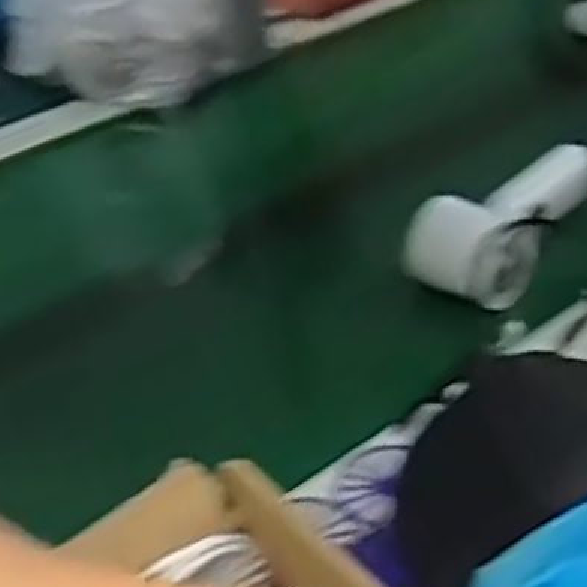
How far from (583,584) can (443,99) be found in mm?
1081

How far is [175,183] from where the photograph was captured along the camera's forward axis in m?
0.990

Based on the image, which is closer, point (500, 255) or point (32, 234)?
point (500, 255)

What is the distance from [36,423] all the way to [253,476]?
0.719 m

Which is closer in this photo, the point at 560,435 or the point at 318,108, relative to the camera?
the point at 560,435

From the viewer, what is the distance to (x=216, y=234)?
101.5 centimetres

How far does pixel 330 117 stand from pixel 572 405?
94.6 centimetres

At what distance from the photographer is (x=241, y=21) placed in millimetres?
859

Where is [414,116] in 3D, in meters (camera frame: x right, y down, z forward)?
(0.150, -0.221, 1.312)

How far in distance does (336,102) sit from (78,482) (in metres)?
0.557

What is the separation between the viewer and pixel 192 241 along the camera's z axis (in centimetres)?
102.2

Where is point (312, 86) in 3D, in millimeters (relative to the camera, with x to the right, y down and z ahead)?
(23, -258, 1313)

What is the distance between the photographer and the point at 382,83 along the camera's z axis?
1.301 metres

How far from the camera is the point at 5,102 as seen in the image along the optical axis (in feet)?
2.818

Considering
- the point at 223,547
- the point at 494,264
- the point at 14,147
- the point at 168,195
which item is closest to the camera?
the point at 223,547

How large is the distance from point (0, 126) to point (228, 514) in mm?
499

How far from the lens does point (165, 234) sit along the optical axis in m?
1.019

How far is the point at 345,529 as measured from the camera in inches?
19.16

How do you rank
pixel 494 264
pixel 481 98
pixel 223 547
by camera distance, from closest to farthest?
pixel 223 547 < pixel 494 264 < pixel 481 98

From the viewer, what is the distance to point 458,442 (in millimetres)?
448

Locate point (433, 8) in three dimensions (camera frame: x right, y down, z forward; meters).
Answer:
(0.165, -0.336, 1.235)

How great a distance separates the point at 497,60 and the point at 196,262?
1.508 feet

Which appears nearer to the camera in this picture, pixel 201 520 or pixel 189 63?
pixel 201 520
